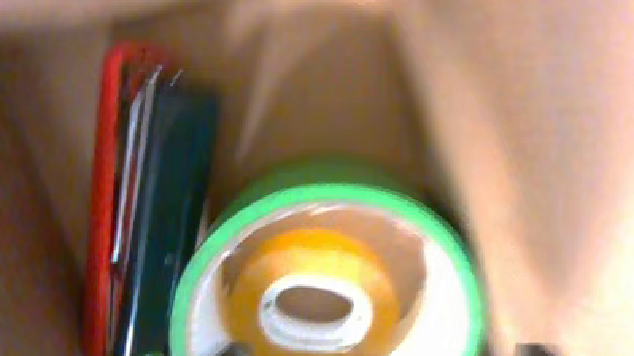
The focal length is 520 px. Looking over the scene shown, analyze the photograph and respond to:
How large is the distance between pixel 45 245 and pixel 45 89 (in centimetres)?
5.1

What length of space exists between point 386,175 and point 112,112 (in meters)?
0.092

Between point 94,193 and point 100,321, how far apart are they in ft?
0.138

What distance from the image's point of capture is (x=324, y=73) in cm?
18.0

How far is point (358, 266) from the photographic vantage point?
6.99 inches

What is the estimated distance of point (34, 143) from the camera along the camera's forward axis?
0.186m

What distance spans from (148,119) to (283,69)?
4.8cm

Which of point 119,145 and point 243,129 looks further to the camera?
point 243,129

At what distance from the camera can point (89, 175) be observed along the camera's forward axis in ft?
0.617

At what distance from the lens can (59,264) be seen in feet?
0.611

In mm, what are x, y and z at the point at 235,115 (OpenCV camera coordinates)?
(-27, -22, 184)

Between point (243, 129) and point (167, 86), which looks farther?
point (243, 129)

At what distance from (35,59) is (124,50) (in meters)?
0.031

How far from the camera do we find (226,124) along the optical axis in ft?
0.606

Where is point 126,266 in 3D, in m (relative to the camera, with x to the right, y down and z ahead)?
(-0.058, 0.027, 0.167)

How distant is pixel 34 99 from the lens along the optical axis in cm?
18.2

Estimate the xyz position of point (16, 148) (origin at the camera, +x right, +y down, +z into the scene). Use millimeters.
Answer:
(-96, -10, 182)

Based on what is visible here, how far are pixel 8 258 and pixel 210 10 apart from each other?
0.098 meters

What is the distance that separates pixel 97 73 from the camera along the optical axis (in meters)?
0.181

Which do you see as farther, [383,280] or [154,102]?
[383,280]

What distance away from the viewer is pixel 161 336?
174 mm
